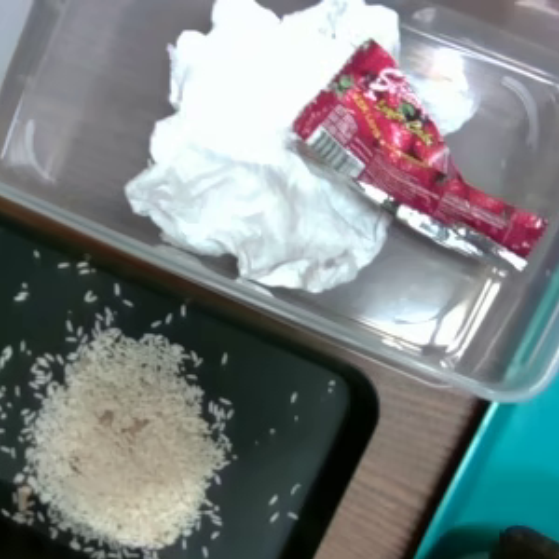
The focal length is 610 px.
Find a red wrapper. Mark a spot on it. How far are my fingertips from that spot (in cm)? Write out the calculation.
Where the fingertips would meet: at (197, 551), depth ≈ 9.5 cm
Red wrapper: at (364, 127), depth ≈ 31.3 cm
Ahead = object depth - fingertip depth = 31.3 - 9.5 = 21.8 cm
Right of the fingertips ≈ 8.4 cm
Down from the fingertips ≈ -14.3 cm
Distance = √(ahead² + right² + down²) = √(21.8² + 8.4² + (-14.3)²) = 27.4 cm
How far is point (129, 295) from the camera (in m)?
0.36
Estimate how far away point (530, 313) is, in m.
0.33
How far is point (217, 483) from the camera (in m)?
0.36
